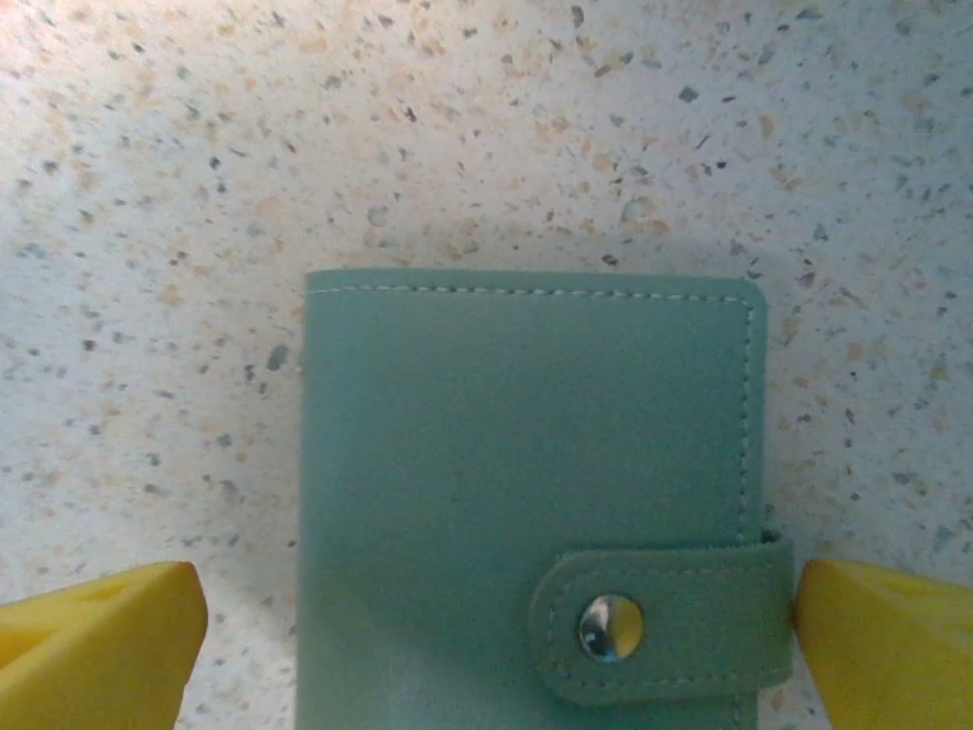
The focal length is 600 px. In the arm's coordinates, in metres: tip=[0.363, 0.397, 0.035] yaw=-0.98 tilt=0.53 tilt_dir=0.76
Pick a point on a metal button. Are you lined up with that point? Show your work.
Metal button: pixel (608, 627)
Where the gripper would land: (497, 592)
Gap right in the image: about 0.016 m
Gap up in the image: about -0.003 m
Image right, in the arm's axes = (cos(yaw), sin(yaw)) = (cos(-0.98), sin(-0.98)) = (0.557, -0.830)
Image up, in the arm's axes = (-sin(yaw), cos(yaw)) = (0.830, 0.557)
Move = gap right * image right + gap up * image up = 0.016 * (0.557, -0.830) + (-0.003) * (0.830, 0.557) = (0.006, -0.015) m
Target = tip + move = (0.363, 0.397) + (0.006, -0.015) = (0.369, 0.382) m
Distance to move = sqrt(0.006^2 + (-0.015)^2) = 0.016 m
Lined up (within 0.02 m)? 0.016 < 0.02, so yes
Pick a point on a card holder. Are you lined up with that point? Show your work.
Card holder: pixel (517, 488)
Where the gripper would land: (497, 592)
Gap right in the image: about 0.004 m
Gap up in the image: about 0.017 m
Image right, in the arm's axes = (cos(yaw), sin(yaw)) = (cos(-0.98), sin(-0.98)) = (0.557, -0.830)
Image up, in the arm's axes = (-sin(yaw), cos(yaw)) = (0.830, 0.557)
Move = gap right * image right + gap up * image up = 0.004 * (0.557, -0.830) + 0.017 * (0.830, 0.557) = (0.016, 0.006) m
Target = tip + move = (0.363, 0.397) + (0.016, 0.006) = (0.379, 0.403) m
Distance to move = sqrt(0.016^2 + 0.006^2) = 0.017 m
Lined up (within 0.02 m)? 0.017 < 0.02, so yes
